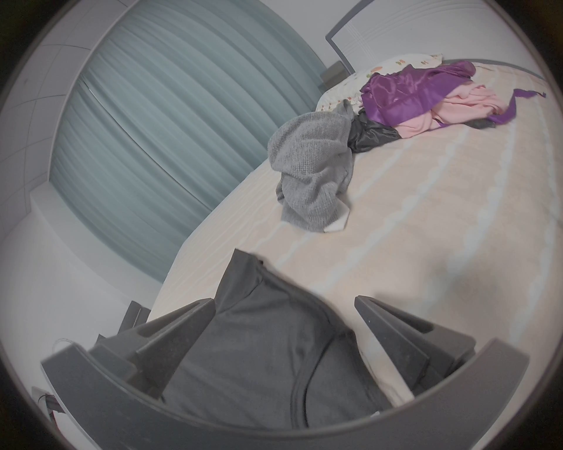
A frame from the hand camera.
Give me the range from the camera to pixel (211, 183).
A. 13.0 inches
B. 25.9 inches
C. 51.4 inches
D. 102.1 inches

C.

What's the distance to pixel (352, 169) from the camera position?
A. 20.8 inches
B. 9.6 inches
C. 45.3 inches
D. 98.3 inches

B.

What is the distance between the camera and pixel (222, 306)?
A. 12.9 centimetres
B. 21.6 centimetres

B.

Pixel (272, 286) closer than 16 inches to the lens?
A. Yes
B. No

A.

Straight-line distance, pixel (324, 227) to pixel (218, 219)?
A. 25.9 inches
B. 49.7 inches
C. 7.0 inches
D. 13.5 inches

A.

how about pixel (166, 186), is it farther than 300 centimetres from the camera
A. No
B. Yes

A.

